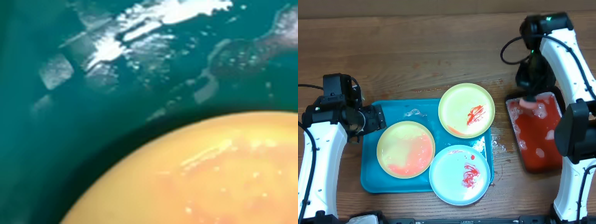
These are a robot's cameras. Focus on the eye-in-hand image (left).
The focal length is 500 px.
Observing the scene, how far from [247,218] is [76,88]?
9.3 centimetres

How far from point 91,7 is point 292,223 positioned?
0.13 metres

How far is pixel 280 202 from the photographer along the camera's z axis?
22.1cm

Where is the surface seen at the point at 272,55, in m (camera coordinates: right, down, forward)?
(0.051, -0.024, 0.217)

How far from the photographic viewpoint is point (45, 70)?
199mm

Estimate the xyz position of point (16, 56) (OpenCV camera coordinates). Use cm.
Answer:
(-5.3, -2.2, 19.6)

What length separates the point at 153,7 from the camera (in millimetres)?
203

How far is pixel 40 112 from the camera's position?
0.20 m

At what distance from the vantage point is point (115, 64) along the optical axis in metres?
0.20

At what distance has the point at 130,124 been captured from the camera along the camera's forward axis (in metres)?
0.21

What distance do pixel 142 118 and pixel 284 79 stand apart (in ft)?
0.21

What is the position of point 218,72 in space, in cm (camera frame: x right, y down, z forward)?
(2.8, -1.7, 21.3)

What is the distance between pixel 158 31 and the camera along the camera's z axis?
20.6 cm

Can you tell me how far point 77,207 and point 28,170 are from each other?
1.02 inches

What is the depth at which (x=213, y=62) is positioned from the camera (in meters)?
0.21

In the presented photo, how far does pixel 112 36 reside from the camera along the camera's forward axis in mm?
202
